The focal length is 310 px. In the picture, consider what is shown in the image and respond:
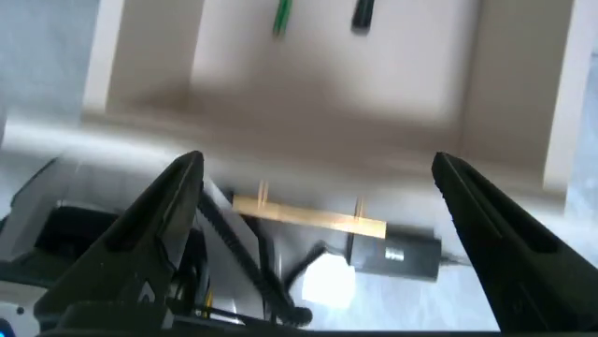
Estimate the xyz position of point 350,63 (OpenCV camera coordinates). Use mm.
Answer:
(67, -131, 378)

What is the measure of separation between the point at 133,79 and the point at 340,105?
0.224 m

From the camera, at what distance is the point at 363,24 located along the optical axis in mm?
371

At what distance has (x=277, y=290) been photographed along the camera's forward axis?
0.451 m

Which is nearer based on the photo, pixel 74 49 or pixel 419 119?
pixel 419 119

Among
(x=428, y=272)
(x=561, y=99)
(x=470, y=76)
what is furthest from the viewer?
(x=428, y=272)

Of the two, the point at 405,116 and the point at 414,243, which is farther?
the point at 414,243

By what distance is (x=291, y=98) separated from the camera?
0.373 meters

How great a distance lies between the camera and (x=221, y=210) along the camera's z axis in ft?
1.488

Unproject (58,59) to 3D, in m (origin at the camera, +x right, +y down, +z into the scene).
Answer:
(-0.633, -0.290, 0.804)

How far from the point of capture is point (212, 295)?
1.472 feet

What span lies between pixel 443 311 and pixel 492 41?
0.617m

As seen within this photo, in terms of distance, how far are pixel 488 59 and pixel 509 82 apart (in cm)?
5.7

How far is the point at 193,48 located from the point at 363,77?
0.691 feet

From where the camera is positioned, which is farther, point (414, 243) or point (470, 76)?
point (414, 243)

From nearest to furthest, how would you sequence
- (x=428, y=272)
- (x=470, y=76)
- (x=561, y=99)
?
(x=561, y=99) < (x=470, y=76) < (x=428, y=272)

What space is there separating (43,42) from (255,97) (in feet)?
2.635

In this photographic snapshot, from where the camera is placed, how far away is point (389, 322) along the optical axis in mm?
708

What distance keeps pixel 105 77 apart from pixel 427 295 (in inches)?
29.20

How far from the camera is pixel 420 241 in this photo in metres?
0.691

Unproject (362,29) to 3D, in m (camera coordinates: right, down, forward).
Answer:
(0.082, -0.173, 0.379)

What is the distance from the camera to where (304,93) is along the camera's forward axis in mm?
374

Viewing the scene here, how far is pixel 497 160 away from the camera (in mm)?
288
